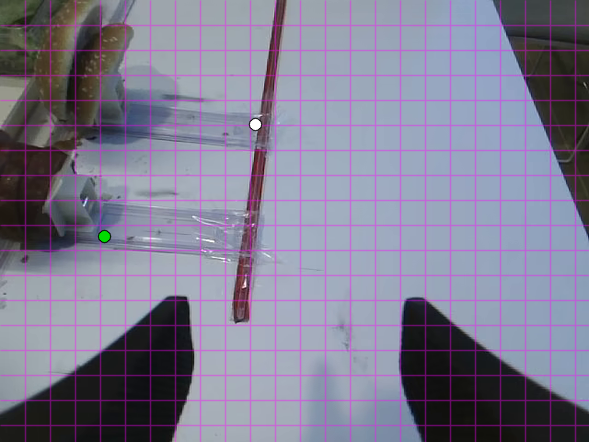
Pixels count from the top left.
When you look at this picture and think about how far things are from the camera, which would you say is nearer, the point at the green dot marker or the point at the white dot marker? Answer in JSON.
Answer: {"result": "point at the green dot marker"}
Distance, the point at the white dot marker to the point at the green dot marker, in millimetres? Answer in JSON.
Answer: {"result_mm": 159}
